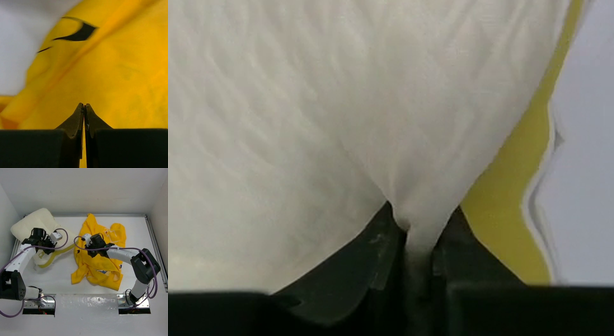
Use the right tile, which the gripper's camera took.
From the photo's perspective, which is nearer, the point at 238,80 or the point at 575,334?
the point at 575,334

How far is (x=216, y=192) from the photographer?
0.243m

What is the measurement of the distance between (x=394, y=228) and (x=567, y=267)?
0.183 m

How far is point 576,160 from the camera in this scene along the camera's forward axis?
9.86 inches

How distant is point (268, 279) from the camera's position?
0.776 feet

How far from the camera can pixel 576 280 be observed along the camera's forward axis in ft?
0.880

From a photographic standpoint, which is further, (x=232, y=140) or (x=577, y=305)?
(x=232, y=140)

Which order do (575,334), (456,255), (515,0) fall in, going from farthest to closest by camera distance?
1. (515,0)
2. (456,255)
3. (575,334)

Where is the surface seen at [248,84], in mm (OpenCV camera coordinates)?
(-63, -37, 226)

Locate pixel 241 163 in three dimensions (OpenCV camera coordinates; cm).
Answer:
(-6.9, -0.2, 23.7)

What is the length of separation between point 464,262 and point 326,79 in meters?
0.134

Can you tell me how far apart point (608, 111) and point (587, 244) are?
73 millimetres

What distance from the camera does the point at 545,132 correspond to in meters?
0.247

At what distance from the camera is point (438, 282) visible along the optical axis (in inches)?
3.40

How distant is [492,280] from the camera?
0.276ft

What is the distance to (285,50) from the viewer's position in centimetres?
21.8

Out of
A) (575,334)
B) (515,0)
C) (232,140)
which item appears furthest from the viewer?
(232,140)

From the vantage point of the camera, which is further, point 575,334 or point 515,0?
point 515,0

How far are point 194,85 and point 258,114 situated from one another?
0.033 m

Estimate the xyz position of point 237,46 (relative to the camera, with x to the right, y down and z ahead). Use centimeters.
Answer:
(-6.8, -5.4, 22.6)

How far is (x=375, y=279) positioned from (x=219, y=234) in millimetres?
177

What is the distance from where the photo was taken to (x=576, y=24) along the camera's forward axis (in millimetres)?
233
